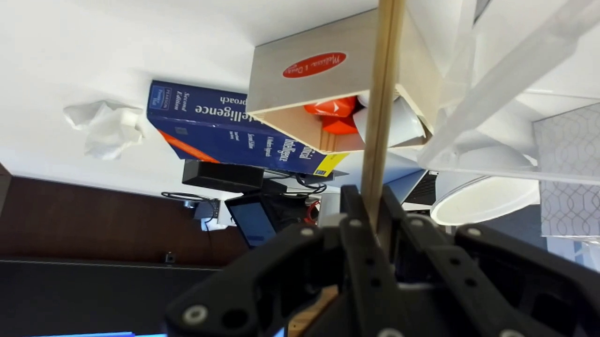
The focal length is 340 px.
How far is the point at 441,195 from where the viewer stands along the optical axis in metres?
0.451

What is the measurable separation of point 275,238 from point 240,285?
0.085 ft

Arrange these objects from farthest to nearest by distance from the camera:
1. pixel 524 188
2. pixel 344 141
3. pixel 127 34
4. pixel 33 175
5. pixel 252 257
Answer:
1. pixel 33 175
2. pixel 524 188
3. pixel 344 141
4. pixel 127 34
5. pixel 252 257

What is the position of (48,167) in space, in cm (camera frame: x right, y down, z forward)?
(-72.9, -0.4, 99.0)

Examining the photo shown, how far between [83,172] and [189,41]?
93.7 cm

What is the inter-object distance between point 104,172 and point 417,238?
1.086 metres

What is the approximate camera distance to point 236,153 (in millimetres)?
481

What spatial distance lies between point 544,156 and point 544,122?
4.0 centimetres

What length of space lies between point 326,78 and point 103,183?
1228 millimetres

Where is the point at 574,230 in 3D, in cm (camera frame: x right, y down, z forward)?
(27.0, 6.1, 34.2)

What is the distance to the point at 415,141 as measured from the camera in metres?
0.315

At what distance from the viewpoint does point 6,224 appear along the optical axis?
3.894ft

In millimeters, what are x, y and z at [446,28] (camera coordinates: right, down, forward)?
(106, -104, 252)

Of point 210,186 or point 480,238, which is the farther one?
point 210,186

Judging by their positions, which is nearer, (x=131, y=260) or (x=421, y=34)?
(x=421, y=34)

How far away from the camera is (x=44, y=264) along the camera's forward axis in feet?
3.861

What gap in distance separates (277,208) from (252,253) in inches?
40.44

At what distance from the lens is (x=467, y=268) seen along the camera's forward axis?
0.094 m

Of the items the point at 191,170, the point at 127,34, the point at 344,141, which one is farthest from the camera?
the point at 191,170

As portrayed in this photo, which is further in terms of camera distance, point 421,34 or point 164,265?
point 164,265

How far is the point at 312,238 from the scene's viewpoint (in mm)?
116

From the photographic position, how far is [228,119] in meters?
0.379

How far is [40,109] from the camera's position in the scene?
50.2 centimetres
